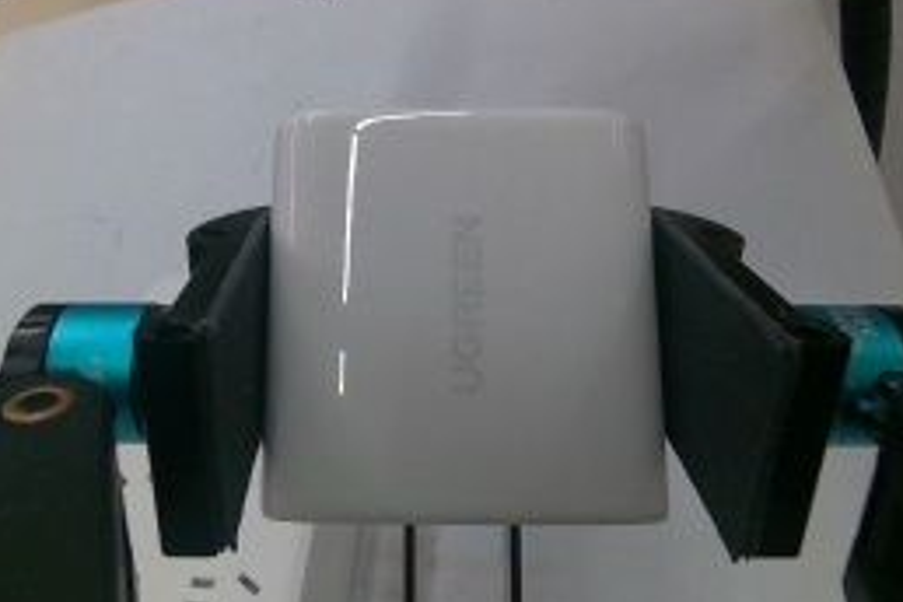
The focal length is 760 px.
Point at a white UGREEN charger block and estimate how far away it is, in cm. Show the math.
Pixel: (463, 407)
Edges: (465, 113), (465, 523)
Apparent span = 523 - 113 = 410 px
Actual span ≈ 5.0 cm
Depth = focal length * actual span / apparent span = 760 * 5.0 / 410 = 9.3 cm
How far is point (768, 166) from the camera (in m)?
0.26
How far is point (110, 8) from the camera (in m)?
0.51
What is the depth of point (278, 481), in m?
0.09
